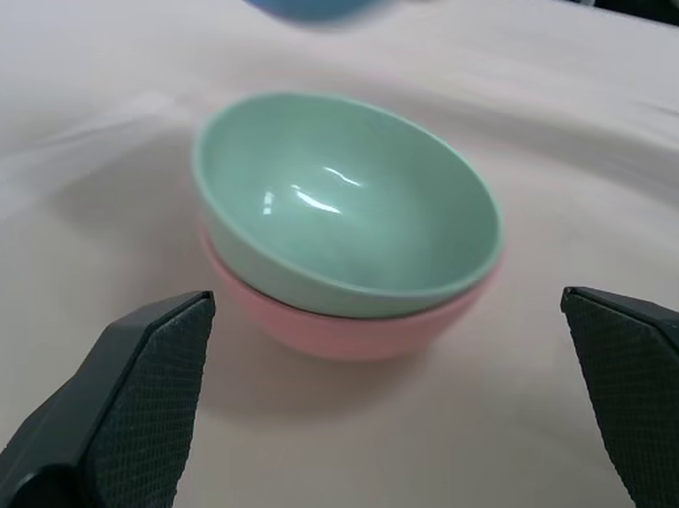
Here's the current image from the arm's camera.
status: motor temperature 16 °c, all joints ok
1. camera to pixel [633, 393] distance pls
~7.8 centimetres.
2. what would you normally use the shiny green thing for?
holding or serving food
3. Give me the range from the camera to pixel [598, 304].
~8.8 centimetres.
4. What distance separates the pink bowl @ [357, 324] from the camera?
~18.3 centimetres.
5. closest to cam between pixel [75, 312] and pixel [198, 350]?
Pixel [198, 350].
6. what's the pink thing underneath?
it's a pink bowl.
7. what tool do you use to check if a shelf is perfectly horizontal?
a spirit level
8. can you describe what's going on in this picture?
a pale green bowl is sitting tilted inside a pink bowl on a whitish surface. two dark gripper fingers reach in from the left and right, and part of something blurry and blue shows at the top edge.
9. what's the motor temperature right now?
the motor temperature is 16 °c.
